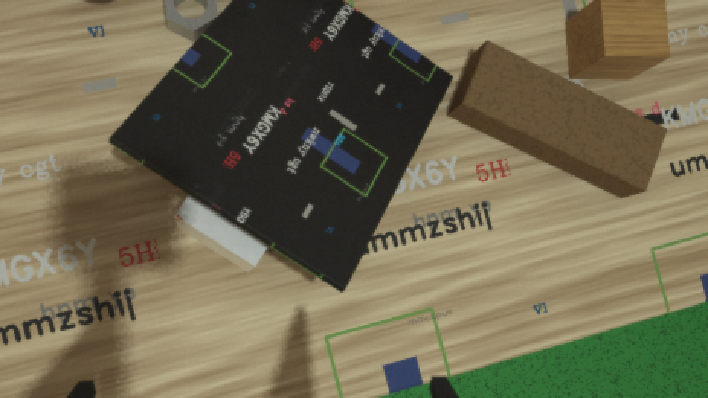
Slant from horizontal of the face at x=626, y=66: 90 degrees
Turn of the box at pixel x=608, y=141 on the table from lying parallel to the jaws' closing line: 23 degrees
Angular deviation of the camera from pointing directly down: 17 degrees
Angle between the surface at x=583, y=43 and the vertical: 0 degrees
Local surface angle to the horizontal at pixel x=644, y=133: 0 degrees
